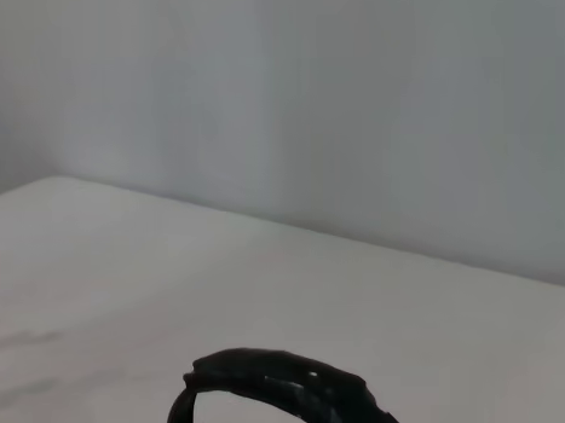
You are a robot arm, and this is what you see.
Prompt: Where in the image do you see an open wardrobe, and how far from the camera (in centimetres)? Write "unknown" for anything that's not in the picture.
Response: unknown

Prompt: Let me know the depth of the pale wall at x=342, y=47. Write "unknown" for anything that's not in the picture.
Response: approx. 60.7 centimeters

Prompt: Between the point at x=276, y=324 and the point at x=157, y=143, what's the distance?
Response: approx. 34.4 centimeters

